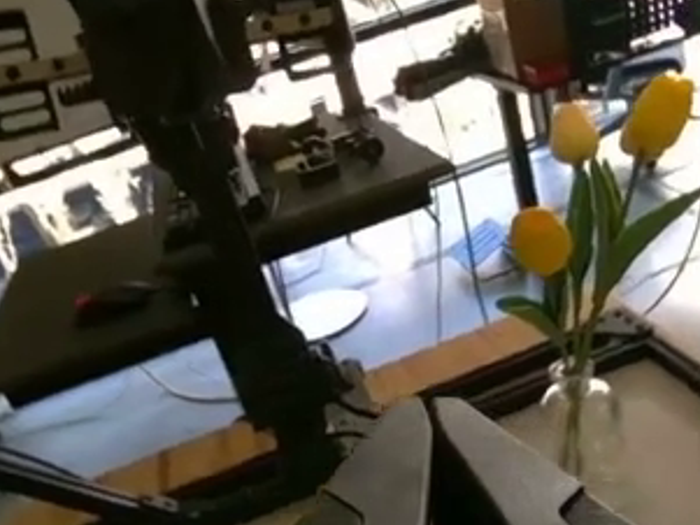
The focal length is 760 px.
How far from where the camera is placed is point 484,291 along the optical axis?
9.374 ft

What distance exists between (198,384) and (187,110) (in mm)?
2529

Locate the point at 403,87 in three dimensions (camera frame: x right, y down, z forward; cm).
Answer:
(19.1, -61.8, 269.0)

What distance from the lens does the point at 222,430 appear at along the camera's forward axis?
88.7cm

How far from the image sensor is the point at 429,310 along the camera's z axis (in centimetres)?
284.7

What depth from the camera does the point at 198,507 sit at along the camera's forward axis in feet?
2.40

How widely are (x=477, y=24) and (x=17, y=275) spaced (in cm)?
179.2

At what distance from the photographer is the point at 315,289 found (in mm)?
3288

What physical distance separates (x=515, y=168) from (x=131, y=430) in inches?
66.83

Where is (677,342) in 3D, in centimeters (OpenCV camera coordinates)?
(33.9, 8.3, 76.3)

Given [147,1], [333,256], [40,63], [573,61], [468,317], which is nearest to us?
[147,1]

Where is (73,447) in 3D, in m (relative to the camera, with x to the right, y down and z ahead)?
(-0.967, 0.649, 2.617)

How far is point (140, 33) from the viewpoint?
328 millimetres

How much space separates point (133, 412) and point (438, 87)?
1598 millimetres

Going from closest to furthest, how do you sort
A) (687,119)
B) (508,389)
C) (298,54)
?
1. (298,54)
2. (687,119)
3. (508,389)

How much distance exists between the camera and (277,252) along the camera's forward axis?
1086 mm

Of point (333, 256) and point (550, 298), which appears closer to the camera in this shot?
point (550, 298)

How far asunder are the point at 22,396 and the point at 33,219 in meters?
2.41

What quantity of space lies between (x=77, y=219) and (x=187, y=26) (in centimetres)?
319.0

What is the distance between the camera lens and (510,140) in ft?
9.03

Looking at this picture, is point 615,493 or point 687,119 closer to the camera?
point 687,119

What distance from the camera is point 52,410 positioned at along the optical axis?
2.94 metres

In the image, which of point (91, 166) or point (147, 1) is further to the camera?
point (91, 166)
